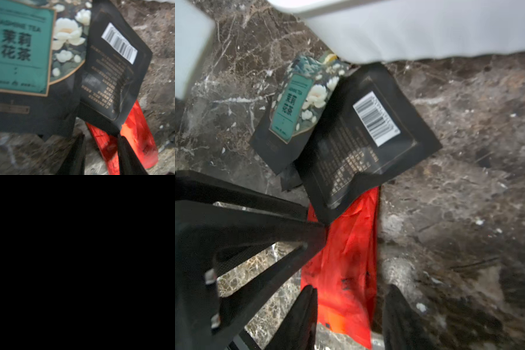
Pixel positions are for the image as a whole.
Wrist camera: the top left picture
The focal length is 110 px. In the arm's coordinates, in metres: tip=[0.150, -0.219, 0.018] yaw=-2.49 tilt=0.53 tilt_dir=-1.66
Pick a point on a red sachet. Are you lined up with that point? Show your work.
Red sachet: at (136, 136)
Spot straight below the gripper: (101, 140)
Offset right in the picture ≈ 0.030 m
Offset up in the picture ≈ 0.003 m
Picture right, in the arm's axes = (cos(yaw), sin(yaw)) = (cos(-2.49), sin(-2.49)) = (-0.795, -0.606)
Picture up, in the arm's axes = (-sin(yaw), cos(yaw)) = (0.606, -0.795)
Move = offset right × picture right + offset up × picture up = 0.030 × (-0.795, -0.606) + 0.003 × (0.606, -0.795) = (-0.022, -0.021) m
Target = tip + move = (0.150, -0.219) + (-0.022, -0.021) = (0.128, -0.240) m
Distance to move = √((-0.022)² + (-0.021)²) = 0.030 m
Lined up (within 0.02 m)? 0.030 ≥ 0.02, so no
